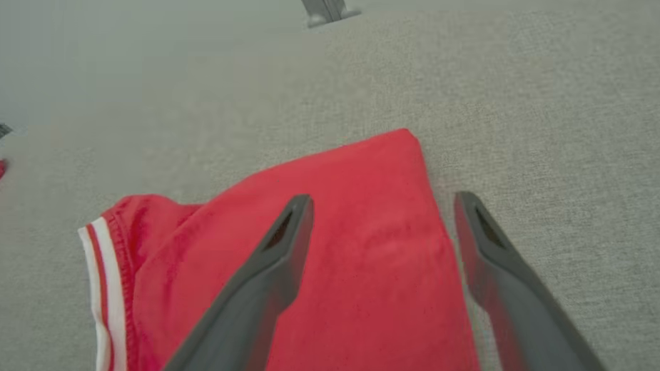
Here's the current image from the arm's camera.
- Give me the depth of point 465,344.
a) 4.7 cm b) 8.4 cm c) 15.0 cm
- c)
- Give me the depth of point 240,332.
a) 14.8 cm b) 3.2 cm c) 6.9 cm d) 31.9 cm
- c)
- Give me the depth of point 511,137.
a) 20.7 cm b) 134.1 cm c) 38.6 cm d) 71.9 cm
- a)
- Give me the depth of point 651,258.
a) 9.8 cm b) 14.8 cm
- b)
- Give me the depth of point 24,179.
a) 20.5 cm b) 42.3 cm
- b)
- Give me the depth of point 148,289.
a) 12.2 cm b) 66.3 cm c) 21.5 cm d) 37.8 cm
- c)
